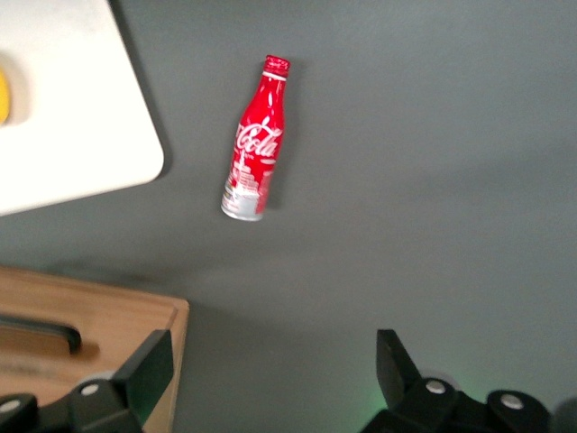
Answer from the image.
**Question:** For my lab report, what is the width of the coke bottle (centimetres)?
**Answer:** 4.9 centimetres.

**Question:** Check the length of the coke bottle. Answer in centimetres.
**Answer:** 18.2 centimetres.

